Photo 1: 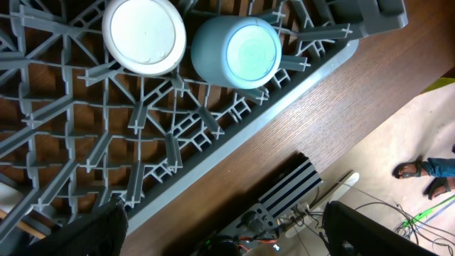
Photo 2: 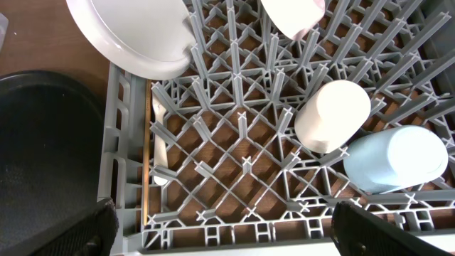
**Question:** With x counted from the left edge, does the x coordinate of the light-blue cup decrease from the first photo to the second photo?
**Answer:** No

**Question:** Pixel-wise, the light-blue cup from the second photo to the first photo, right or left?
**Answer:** Left

